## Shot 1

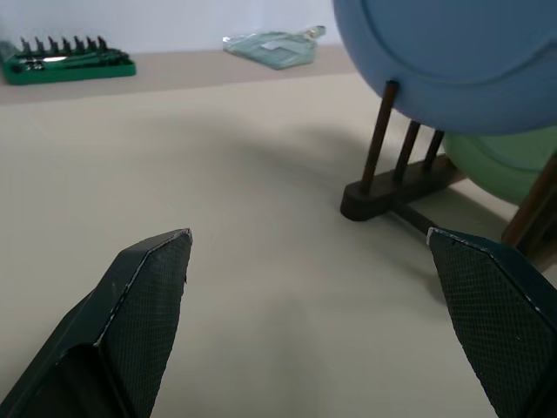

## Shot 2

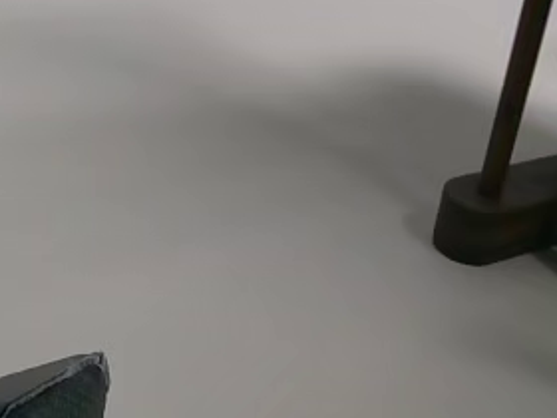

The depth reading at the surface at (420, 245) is 253mm.
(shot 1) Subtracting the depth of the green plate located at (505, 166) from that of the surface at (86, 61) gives 240mm.
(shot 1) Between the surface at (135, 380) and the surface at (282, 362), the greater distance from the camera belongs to the surface at (282, 362).
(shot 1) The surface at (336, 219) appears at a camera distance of 255mm.
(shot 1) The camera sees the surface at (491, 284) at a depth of 73mm.
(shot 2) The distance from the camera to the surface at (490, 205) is 242mm.
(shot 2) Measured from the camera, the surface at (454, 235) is 245mm away.
